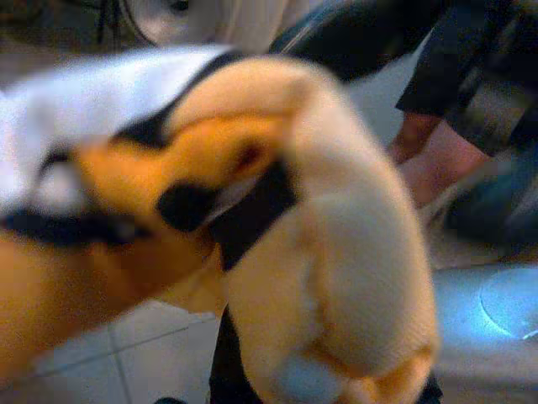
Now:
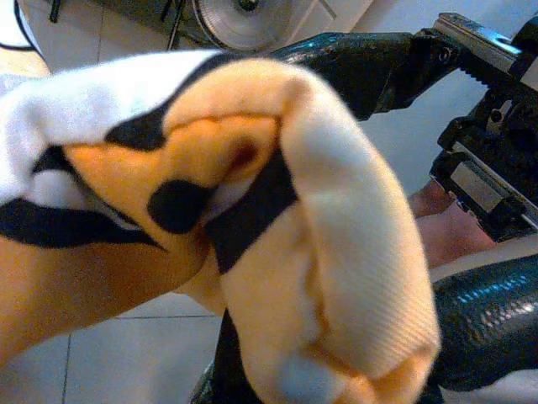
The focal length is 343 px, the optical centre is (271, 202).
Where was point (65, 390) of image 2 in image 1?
out of view
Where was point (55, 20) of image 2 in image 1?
out of view
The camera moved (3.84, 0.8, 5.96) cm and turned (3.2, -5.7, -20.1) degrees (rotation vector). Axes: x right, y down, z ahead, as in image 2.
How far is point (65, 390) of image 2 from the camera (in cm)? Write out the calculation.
In image 1: out of view, so can't triangulate
Depth ~ 59.0 cm
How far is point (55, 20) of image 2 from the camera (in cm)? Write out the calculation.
In image 1: out of view, so can't triangulate
Depth ~ 90.4 cm
